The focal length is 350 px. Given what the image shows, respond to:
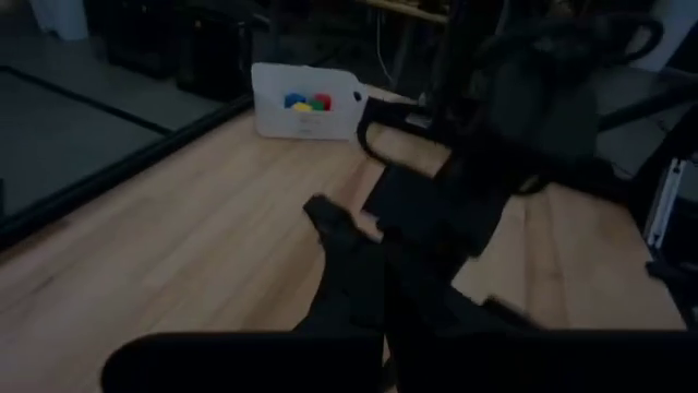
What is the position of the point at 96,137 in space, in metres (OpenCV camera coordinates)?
(-1.379, -0.339, 1.892)

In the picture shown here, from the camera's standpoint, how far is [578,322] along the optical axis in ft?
1.34

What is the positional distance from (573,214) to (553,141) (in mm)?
494

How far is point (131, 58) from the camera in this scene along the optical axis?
100.63 inches

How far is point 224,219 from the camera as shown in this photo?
433 millimetres

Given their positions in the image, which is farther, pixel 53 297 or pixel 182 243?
pixel 182 243

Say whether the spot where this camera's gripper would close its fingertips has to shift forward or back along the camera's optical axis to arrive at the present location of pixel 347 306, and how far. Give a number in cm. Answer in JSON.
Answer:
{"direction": "back", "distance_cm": 4.4}

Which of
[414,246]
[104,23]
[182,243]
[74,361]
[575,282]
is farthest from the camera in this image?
[104,23]

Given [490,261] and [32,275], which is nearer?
[32,275]

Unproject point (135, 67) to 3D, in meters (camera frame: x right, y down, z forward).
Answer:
(-1.604, -0.986, 2.604)

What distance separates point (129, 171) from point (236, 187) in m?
0.14

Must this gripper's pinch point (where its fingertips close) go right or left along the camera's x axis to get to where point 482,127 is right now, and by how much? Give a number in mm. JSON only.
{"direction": "right", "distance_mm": 63}

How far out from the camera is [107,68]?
2548 millimetres

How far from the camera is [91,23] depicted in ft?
9.50

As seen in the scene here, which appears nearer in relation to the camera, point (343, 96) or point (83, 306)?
point (83, 306)

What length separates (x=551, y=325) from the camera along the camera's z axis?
0.40 metres

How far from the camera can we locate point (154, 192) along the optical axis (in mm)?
449

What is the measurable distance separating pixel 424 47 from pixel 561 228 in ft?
10.21

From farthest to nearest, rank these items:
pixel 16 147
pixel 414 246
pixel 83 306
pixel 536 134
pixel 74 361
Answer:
1. pixel 16 147
2. pixel 83 306
3. pixel 74 361
4. pixel 414 246
5. pixel 536 134

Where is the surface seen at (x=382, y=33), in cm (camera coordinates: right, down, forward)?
(28.1, -150.5, 318.4)

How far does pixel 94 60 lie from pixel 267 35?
1484 mm

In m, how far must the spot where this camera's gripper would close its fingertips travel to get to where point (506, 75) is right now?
0.14

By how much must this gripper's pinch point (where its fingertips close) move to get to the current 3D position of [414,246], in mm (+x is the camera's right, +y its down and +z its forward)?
(27, 8, 98)

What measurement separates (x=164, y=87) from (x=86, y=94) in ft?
1.50

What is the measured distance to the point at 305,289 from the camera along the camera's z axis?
0.37 meters

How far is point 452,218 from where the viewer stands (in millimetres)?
184

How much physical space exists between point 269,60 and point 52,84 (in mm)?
1508
